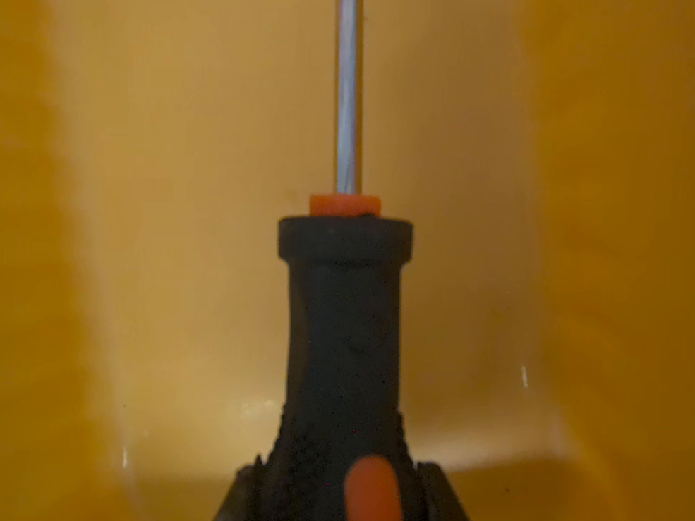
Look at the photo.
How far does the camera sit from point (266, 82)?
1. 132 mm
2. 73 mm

1

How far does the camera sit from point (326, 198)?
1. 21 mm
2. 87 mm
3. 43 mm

2

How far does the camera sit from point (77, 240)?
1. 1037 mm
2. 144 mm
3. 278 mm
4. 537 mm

2

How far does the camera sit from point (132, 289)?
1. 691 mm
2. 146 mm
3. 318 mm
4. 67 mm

2

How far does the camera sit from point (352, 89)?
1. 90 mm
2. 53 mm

1

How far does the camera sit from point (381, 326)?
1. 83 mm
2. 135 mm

1

